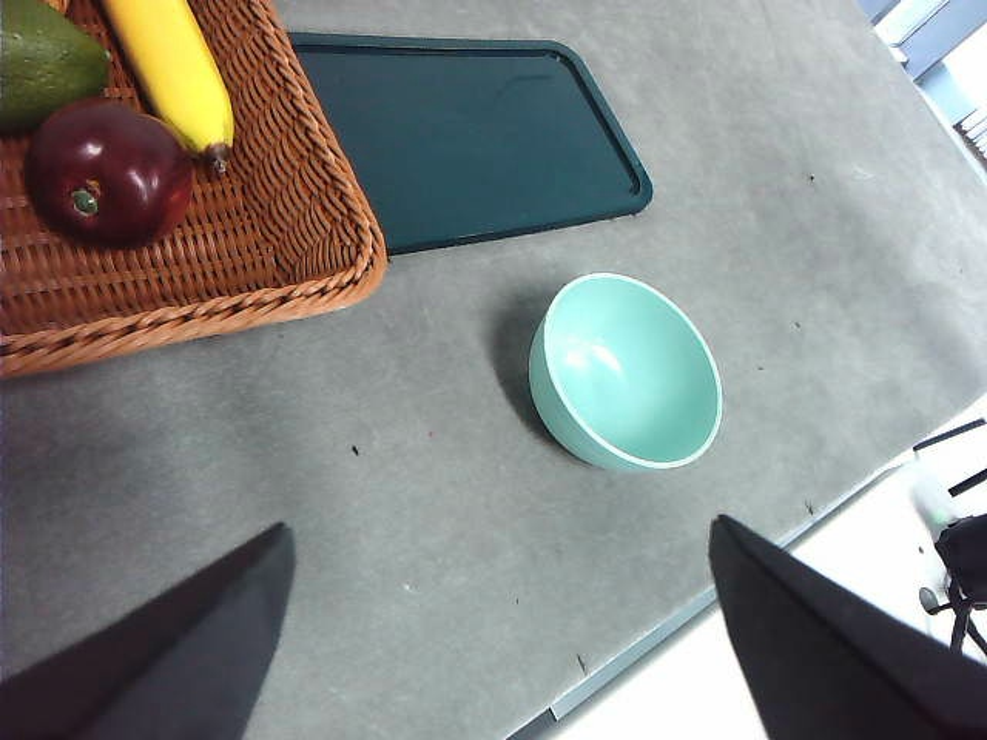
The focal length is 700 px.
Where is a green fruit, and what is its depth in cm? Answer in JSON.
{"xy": [47, 59], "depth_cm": 30.5}
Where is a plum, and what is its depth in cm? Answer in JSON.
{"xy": [108, 171], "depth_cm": 28.9}
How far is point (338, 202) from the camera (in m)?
0.343
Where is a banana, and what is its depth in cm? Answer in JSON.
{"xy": [175, 70], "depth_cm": 34.2}
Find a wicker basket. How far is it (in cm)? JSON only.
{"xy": [295, 232], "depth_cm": 36.1}
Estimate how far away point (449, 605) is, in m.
0.342
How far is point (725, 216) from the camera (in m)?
0.593
